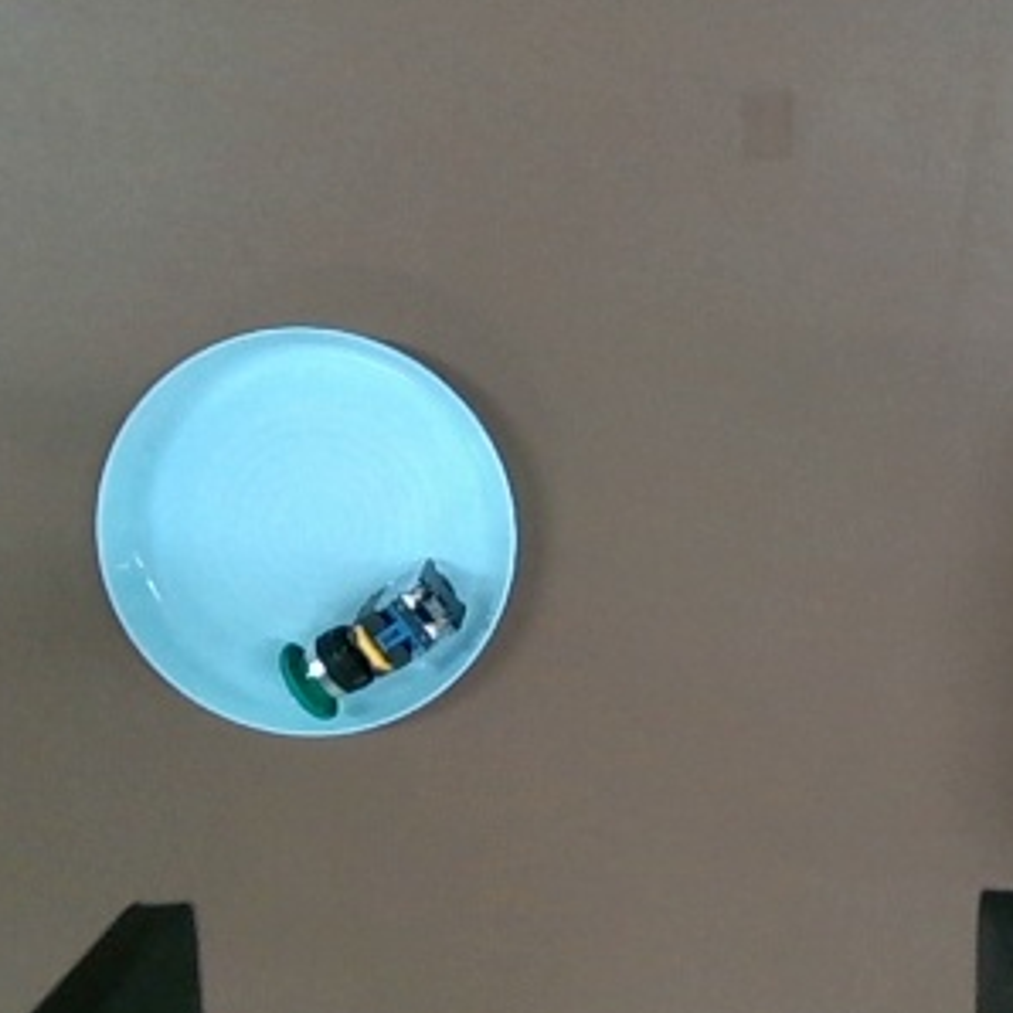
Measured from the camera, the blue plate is 0.59 m away.
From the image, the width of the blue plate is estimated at 0.19 m.
